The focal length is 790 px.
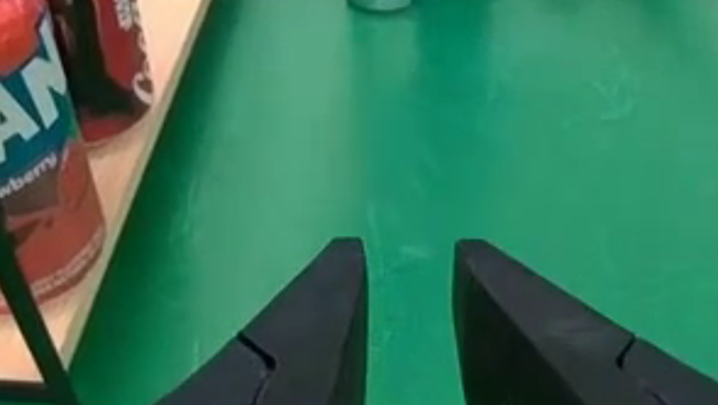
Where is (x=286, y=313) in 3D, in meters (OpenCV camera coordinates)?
(-0.007, 0.011, 0.082)

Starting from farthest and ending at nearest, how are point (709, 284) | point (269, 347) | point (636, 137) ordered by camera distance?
point (636, 137) > point (709, 284) > point (269, 347)

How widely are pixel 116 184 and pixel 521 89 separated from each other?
0.837ft

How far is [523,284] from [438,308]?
10.61 inches

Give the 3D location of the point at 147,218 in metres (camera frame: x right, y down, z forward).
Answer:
(-0.106, 0.007, 0.395)

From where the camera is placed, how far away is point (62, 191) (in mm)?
264

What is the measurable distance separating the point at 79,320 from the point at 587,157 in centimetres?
27.7

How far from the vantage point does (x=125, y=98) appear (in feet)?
1.118

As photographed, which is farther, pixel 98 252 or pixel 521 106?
pixel 521 106

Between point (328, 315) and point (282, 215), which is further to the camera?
point (282, 215)

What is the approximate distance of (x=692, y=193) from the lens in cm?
41.4

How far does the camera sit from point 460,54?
50.7cm

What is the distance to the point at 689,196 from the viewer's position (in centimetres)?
41.3

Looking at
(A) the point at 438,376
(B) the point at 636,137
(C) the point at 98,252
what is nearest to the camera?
(C) the point at 98,252

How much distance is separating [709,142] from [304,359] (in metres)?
0.427

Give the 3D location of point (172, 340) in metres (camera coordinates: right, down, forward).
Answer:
(-0.080, 0.058, 0.341)

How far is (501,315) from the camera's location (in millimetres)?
83

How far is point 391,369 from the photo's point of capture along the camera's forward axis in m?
0.333

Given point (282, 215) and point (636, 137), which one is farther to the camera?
point (636, 137)

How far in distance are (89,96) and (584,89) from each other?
0.295m

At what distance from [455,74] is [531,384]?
428 millimetres

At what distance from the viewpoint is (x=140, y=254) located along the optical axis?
378 millimetres

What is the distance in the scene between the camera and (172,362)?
33.3 cm
